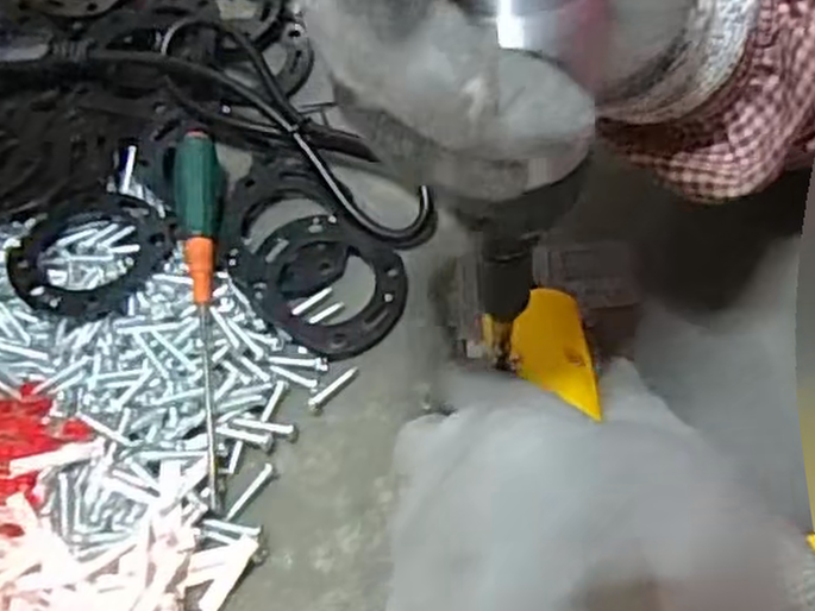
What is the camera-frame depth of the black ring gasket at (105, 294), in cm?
34.1
